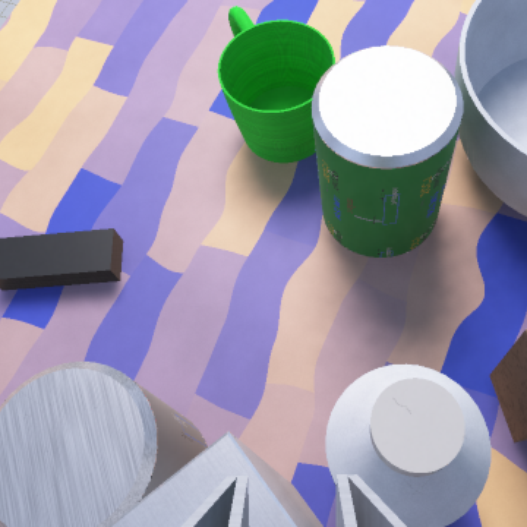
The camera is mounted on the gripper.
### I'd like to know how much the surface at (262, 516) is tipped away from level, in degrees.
around 0 degrees

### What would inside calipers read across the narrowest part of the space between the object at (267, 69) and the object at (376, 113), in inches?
around 0.8 in

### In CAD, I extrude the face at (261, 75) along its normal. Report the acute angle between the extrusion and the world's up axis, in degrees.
around 84 degrees

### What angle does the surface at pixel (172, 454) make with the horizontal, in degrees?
around 90 degrees

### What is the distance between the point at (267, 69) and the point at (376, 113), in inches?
around 6.1 in

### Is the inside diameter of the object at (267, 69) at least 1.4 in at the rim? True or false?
true

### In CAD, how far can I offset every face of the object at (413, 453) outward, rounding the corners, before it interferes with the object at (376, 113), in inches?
around 3.7 in

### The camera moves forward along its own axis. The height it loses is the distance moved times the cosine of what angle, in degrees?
around 25 degrees

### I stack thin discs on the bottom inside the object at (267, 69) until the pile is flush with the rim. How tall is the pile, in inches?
around 2.2 in

